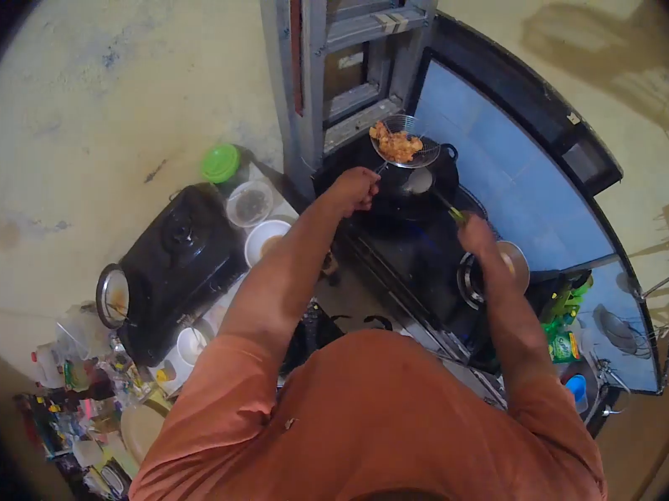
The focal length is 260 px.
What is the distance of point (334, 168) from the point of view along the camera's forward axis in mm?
770

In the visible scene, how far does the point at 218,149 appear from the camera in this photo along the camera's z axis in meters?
0.74

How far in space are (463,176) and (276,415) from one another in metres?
0.87

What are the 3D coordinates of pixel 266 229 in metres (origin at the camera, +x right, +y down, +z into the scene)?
(-0.195, -0.061, 0.723)

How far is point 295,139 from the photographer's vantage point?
740mm

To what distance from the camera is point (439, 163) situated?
0.70 m

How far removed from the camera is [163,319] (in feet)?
2.17

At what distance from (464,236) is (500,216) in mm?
416

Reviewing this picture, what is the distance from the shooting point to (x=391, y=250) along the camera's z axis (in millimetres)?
822

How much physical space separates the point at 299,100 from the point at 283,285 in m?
0.46

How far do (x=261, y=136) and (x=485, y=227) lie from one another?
2.662 ft

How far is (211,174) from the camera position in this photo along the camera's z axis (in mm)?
752

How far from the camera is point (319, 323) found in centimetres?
140.1

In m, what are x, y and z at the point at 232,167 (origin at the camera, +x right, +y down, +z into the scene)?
(-0.325, -0.261, 0.743)

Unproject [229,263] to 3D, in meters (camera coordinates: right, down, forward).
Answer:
(-0.305, 0.038, 0.707)

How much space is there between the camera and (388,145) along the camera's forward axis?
21.87 inches
